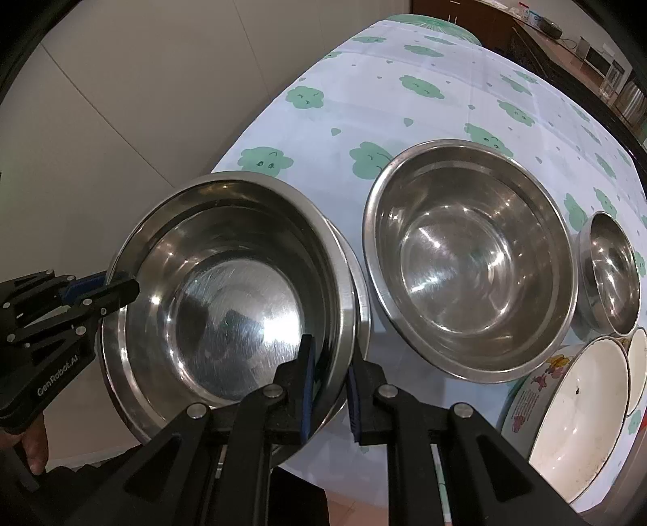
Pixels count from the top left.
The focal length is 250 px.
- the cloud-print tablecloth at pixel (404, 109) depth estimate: 9in
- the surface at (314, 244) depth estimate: 5in
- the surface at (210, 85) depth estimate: 15in
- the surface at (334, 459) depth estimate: 6in
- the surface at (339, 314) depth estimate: 4in
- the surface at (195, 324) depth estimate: 7in
